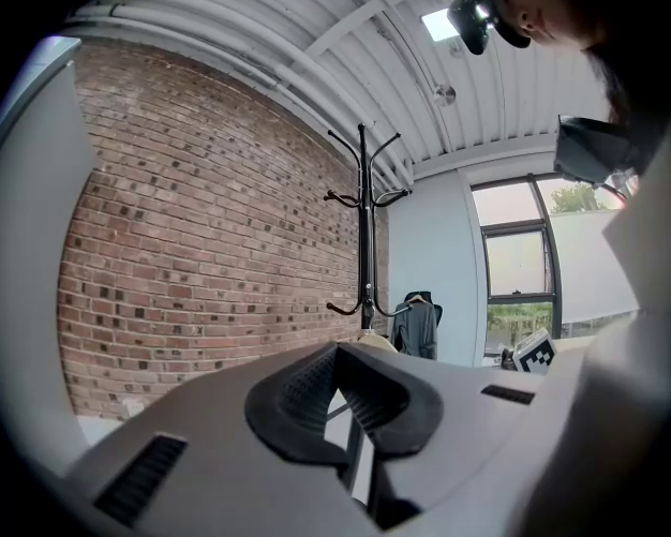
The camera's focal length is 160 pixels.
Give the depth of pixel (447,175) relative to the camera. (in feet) approx. 6 ft
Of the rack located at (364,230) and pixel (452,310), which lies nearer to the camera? the rack located at (364,230)
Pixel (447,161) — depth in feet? approx. 5 ft
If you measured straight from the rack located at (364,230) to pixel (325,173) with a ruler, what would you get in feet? approx. 4 ft
